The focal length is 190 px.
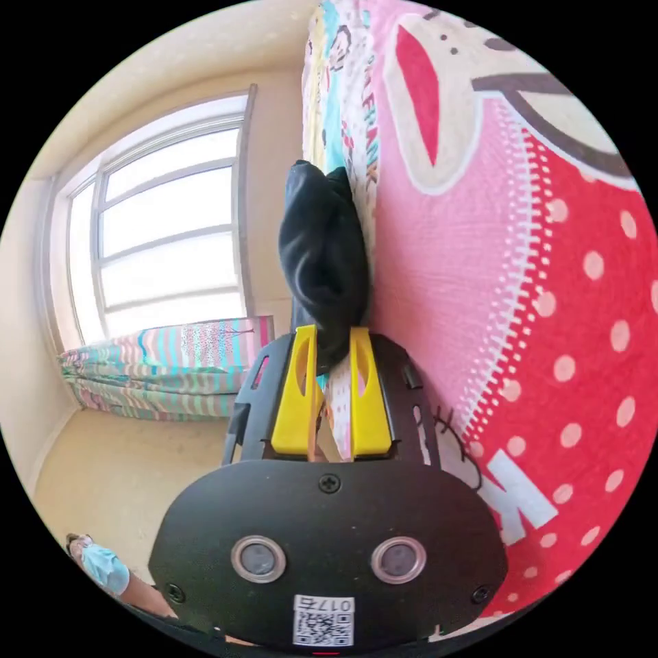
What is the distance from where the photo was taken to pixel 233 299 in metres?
1.030

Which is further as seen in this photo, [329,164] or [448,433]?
[329,164]

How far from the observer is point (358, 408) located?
7.2 cm

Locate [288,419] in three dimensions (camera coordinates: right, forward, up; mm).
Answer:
(-15, 68, -31)

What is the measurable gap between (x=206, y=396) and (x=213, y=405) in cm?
5.5

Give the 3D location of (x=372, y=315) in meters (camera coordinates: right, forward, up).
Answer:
(0.030, 0.131, 0.014)

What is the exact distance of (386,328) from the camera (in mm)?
113

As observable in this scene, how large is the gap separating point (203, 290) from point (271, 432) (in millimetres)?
1181

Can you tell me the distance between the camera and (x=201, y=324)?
2.643 feet

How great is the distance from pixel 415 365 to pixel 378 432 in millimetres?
42

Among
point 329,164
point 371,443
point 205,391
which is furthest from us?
point 205,391

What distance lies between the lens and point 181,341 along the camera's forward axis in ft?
2.549

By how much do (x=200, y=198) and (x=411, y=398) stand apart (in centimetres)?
131.8

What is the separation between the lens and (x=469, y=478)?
5.0 centimetres

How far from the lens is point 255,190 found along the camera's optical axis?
67.1 centimetres

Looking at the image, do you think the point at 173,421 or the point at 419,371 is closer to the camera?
the point at 419,371

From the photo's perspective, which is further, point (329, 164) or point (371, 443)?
point (329, 164)

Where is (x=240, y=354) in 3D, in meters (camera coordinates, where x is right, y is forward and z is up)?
(-0.420, 0.853, -0.086)

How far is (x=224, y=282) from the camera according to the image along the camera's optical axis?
3.245ft

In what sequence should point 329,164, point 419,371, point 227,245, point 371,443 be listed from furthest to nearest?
point 227,245 > point 329,164 > point 419,371 > point 371,443

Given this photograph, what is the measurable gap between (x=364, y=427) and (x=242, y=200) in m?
0.974

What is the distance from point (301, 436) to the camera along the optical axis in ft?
0.205

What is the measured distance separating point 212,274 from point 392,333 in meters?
1.160
